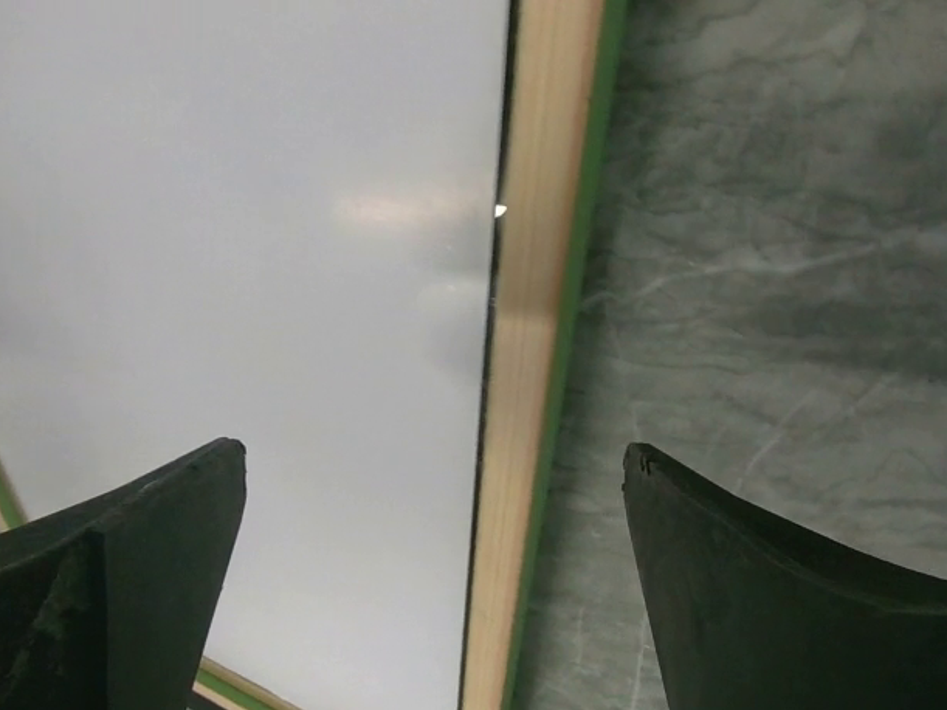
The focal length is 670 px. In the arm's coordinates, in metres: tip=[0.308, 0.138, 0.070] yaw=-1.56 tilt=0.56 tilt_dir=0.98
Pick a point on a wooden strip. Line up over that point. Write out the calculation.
Wooden strip: at (557, 53)
Spot straight below the gripper: (496, 376)
Offset right in the picture ≈ 0.011 m
Offset up in the picture ≈ 0.078 m
Picture right, in the arm's axes = (cos(yaw), sin(yaw)) = (cos(-1.56), sin(-1.56)) = (0.011, -1.000)
Picture up, in the arm's axes = (-sin(yaw), cos(yaw)) = (1.000, 0.011)
Move = offset right × picture right + offset up × picture up = 0.011 × (0.011, -1.000) + 0.078 × (1.000, 0.011) = (0.078, -0.010) m
Target = tip + move = (0.308, 0.138) + (0.078, -0.010) = (0.386, 0.128) m
Distance to move = √(0.078² + (-0.010)²) = 0.079 m
Lined up before moving (within 0.02 m)? 0.079 ≥ 0.02, so no
